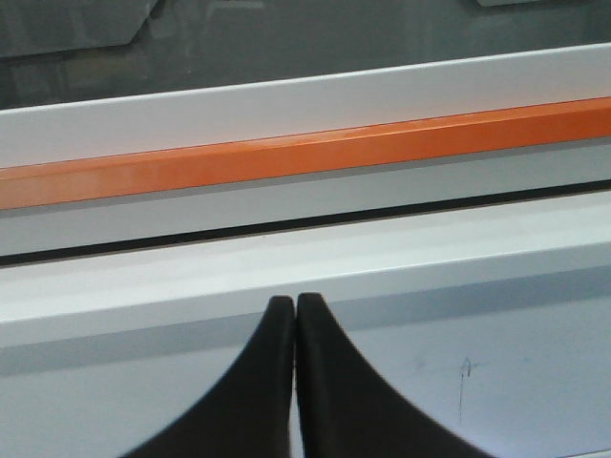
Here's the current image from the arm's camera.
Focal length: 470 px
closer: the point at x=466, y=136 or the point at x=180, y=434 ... the point at x=180, y=434
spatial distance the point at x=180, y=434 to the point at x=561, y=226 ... 32 cm
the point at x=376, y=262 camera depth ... 30 cm
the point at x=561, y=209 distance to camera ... 34 cm
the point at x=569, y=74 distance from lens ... 32 cm
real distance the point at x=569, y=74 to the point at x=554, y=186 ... 8 cm
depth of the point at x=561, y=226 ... 32 cm
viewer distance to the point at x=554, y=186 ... 35 cm
